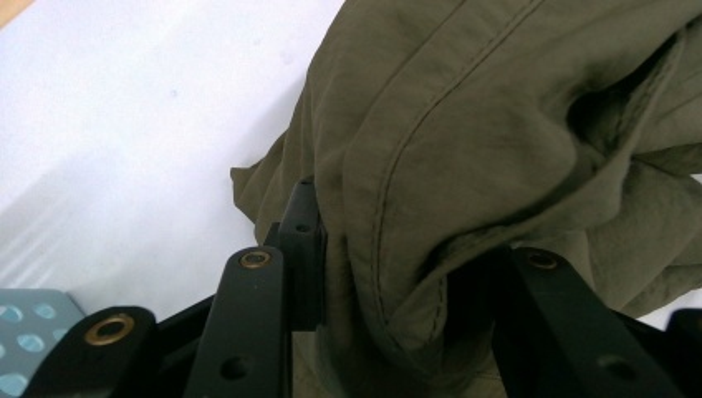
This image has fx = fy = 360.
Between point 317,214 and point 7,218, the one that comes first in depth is point 317,214.
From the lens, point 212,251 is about seven inches away.
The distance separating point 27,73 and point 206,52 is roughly four inches.
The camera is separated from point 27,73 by eight inches.
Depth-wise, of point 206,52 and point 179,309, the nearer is point 179,309.
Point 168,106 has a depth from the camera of seven inches.
